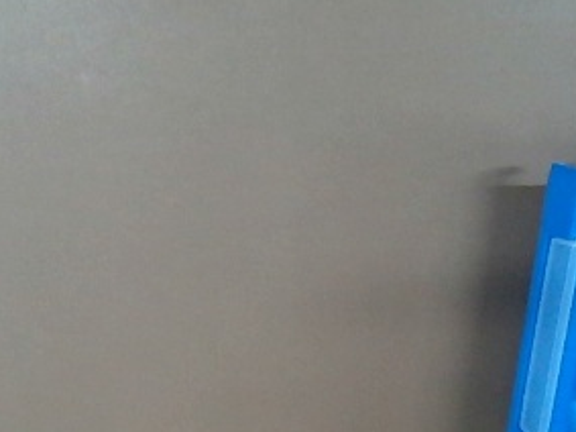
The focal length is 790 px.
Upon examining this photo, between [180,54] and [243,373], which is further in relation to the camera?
[243,373]

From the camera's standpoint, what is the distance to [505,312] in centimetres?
61.7

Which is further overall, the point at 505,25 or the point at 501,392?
the point at 501,392

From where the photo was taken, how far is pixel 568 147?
23.36 inches

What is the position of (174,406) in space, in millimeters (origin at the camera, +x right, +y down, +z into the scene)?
(-93, 155, 628)

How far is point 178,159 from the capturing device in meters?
0.589

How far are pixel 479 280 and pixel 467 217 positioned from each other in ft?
0.166

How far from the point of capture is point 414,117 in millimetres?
587

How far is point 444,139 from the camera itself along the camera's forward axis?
1.938ft

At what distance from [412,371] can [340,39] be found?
25.8 cm

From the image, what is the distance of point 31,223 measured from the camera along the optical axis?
0.597m

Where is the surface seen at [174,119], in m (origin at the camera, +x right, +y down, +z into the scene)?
(-0.084, -0.069, 0.584)

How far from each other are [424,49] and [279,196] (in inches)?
5.67

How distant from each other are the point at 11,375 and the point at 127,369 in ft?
0.318

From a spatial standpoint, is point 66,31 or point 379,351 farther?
point 379,351

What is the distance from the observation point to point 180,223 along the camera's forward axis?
0.598 metres

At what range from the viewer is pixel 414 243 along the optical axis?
0.605 meters

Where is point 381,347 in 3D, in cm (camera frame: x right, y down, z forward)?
(7.3, 10.4, 62.0)

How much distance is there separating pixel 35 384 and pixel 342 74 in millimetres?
342

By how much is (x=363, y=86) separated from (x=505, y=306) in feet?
0.658

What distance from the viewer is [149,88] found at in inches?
22.79
